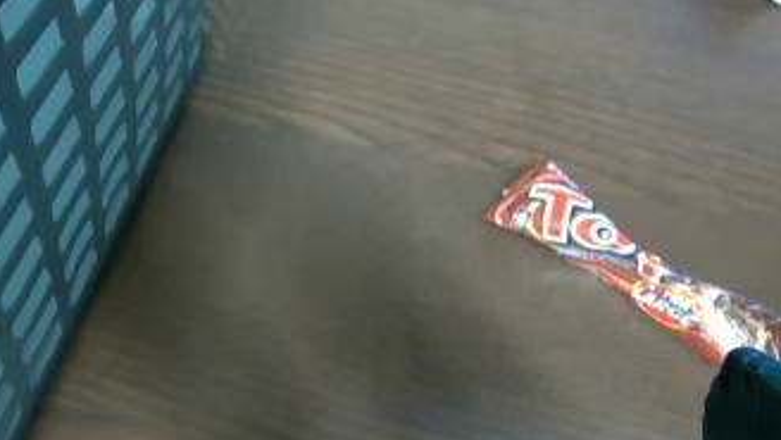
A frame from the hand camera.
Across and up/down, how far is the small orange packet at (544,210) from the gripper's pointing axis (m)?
right: 0.114, down: 0.158
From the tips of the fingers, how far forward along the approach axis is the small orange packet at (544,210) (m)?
0.284
